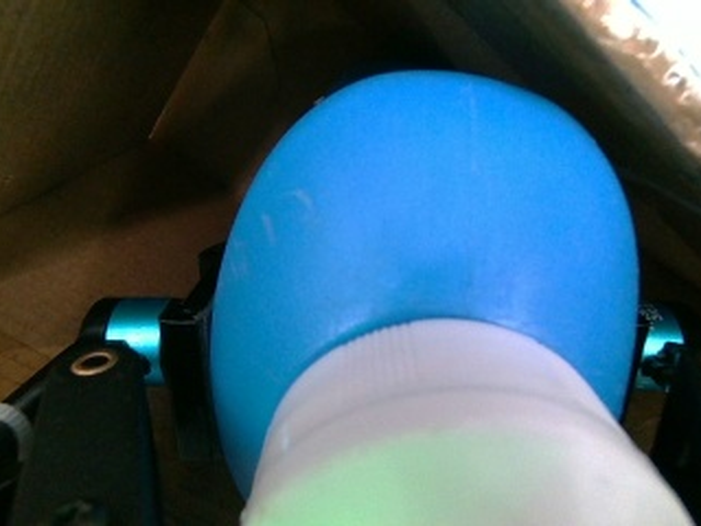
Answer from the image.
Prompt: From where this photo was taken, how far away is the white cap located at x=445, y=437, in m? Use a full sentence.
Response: In this image, the depth of the white cap located at x=445, y=437 is roughly 0.049 meters.

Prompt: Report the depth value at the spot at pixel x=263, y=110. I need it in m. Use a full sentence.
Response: Along the camera's viewing axis, the spot at pixel x=263, y=110 is 0.203 meters out.

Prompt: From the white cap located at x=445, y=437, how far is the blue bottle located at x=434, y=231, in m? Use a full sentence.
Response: A straight line from the white cap located at x=445, y=437 to the blue bottle located at x=434, y=231 would be 0.028 meters long.

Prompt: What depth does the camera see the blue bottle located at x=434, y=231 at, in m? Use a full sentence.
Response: The z-distance from the camera to the blue bottle located at x=434, y=231 is 0.066 meters.

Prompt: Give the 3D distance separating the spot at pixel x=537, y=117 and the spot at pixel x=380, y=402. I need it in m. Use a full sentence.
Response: The spot at pixel x=537, y=117 and the spot at pixel x=380, y=402 are 0.047 meters apart.

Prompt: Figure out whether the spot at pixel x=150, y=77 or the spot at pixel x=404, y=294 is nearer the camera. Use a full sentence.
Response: Out of the spot at pixel x=404, y=294 and the spot at pixel x=150, y=77, closest to the camera is the spot at pixel x=404, y=294.

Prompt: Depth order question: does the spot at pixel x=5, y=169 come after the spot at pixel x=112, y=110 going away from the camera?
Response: No

